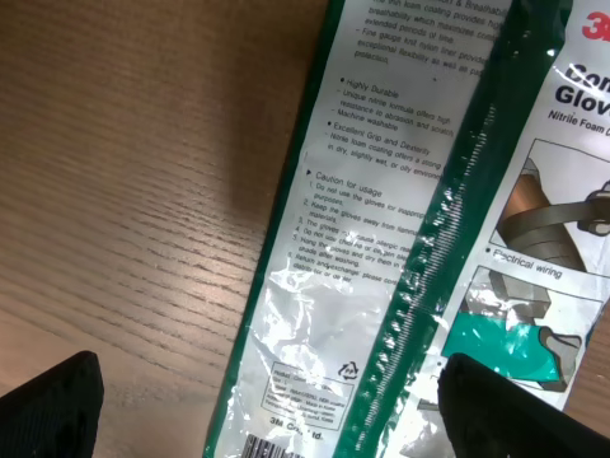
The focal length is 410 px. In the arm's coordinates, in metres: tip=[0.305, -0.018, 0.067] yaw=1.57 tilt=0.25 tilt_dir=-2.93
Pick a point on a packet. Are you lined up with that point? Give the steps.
Packet: pixel (474, 190)
Going straight down, the gripper lands at: (275, 274)
Error right in the picture ≈ 0.073 m
Error up in the picture ≈ 0.036 m
Picture right, in the arm's axes = (cos(yaw), sin(yaw)) = (cos(1.57), sin(1.57)) = (0.001, 1.000)
Picture up, in the arm's axes = (-sin(yaw), cos(yaw)) = (-1.000, 0.001)
Move = error right * picture right + error up * picture up = 0.073 * (0.001, 1.000) + 0.036 * (-1.000, 0.001) = (-0.036, 0.073) m
Target = tip + move = (0.305, -0.018) + (-0.036, 0.073) = (0.269, 0.055) m
Distance to move = sqrt((-0.036)^2 + 0.073^2) = 0.081 m
Lined up (within 0.02 m)? 0.081 >= 0.02, so no
